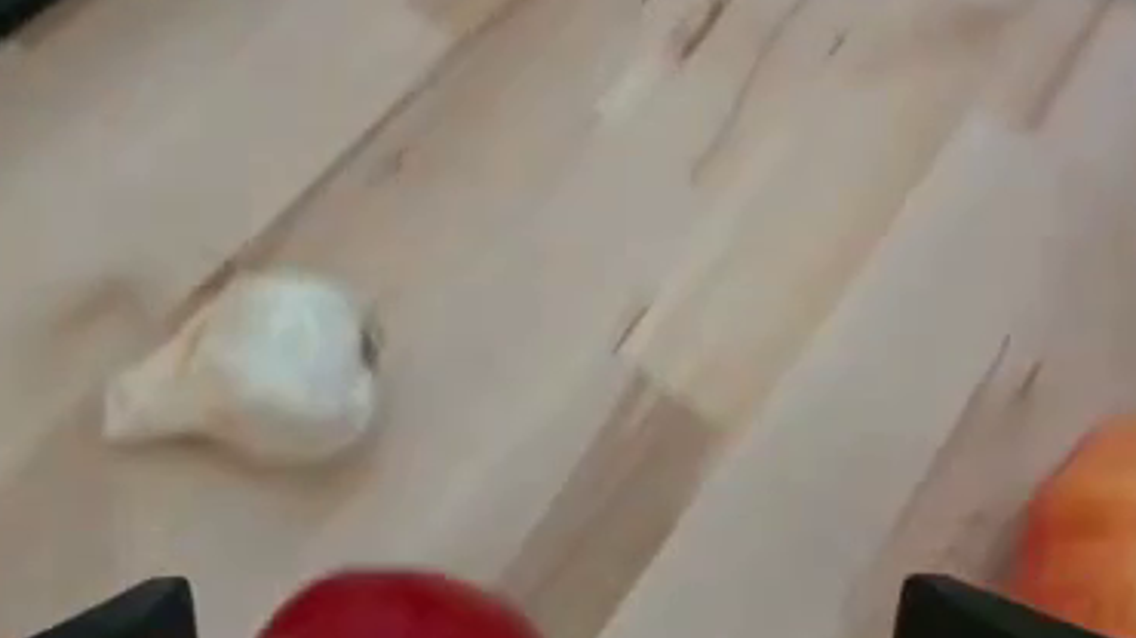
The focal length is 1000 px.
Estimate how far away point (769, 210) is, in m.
0.281
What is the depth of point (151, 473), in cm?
23.7
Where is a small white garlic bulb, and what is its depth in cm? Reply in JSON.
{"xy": [256, 381], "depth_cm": 21.4}
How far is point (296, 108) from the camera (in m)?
0.279
